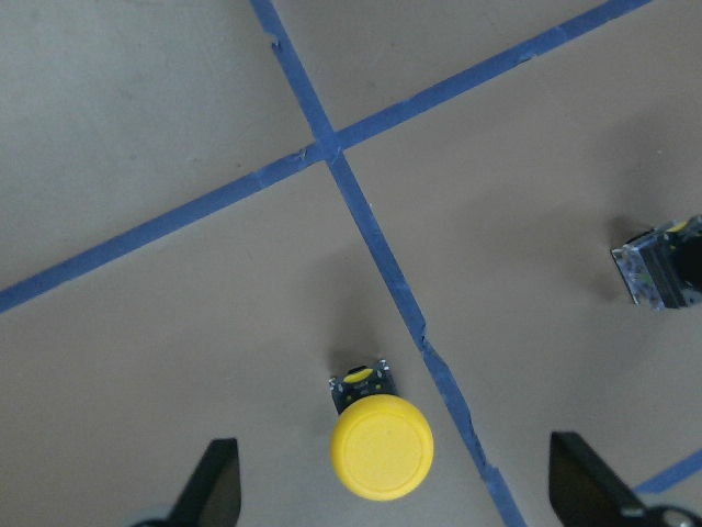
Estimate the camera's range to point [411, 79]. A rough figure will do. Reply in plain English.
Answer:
Maybe 263 millimetres.
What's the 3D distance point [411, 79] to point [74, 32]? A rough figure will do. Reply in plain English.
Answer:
Estimated: 172 millimetres.
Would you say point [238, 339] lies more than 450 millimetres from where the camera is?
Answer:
nope
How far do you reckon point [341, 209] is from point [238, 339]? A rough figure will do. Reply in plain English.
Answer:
approx 84 millimetres
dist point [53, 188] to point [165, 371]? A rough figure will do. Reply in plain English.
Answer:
107 millimetres
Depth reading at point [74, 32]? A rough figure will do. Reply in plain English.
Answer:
254 millimetres.
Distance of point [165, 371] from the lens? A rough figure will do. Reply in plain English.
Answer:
Roughly 256 millimetres from the viewpoint.
